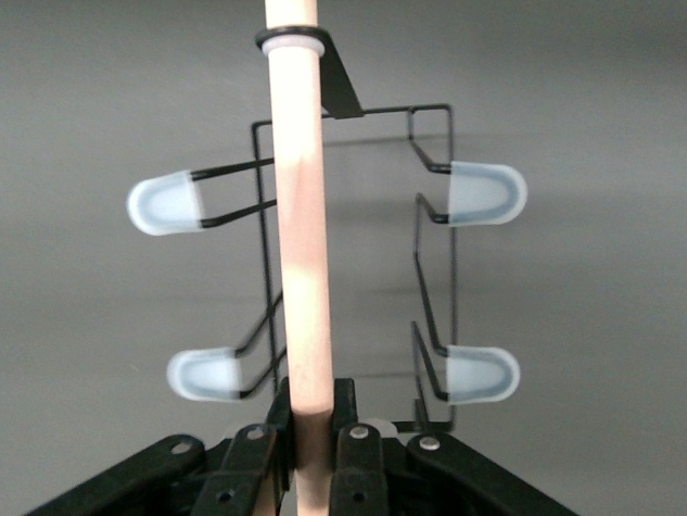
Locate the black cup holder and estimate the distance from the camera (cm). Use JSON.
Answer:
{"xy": [353, 248], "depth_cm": 41.5}

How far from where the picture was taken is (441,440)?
110 mm

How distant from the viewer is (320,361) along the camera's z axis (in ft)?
0.409

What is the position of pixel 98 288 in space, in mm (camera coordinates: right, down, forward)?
(-257, 32, 438)

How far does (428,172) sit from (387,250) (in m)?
0.083

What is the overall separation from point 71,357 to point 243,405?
19.8cm

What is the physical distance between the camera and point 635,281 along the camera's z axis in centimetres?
41.2

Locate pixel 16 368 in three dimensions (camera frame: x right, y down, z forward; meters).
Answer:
(-0.367, 0.124, 0.469)

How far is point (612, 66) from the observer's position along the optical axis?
1.191 feet

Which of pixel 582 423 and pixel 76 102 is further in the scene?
pixel 582 423

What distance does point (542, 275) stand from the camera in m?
0.414

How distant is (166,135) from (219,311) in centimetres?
18.0

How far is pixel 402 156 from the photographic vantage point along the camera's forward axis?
391 mm

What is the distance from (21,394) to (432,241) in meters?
0.492

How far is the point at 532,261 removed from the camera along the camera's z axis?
411mm

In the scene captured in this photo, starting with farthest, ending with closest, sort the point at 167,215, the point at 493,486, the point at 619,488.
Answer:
the point at 619,488, the point at 167,215, the point at 493,486

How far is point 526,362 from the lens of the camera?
440mm

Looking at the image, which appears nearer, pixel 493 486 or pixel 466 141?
pixel 493 486
